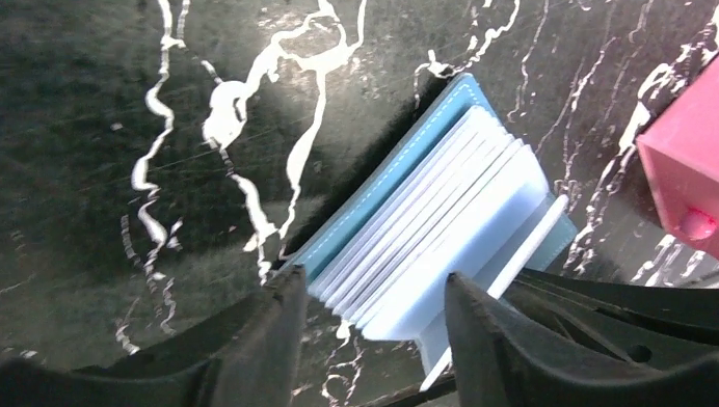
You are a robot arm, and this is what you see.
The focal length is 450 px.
nearer item, the spot at 224,198 vs the spot at 624,272: spot at 224,198
the spot at 624,272 distance from the spot at 189,239 (centimetres): 35.1
lens-to-spot at 189,239 distance (centimetres): 14.9
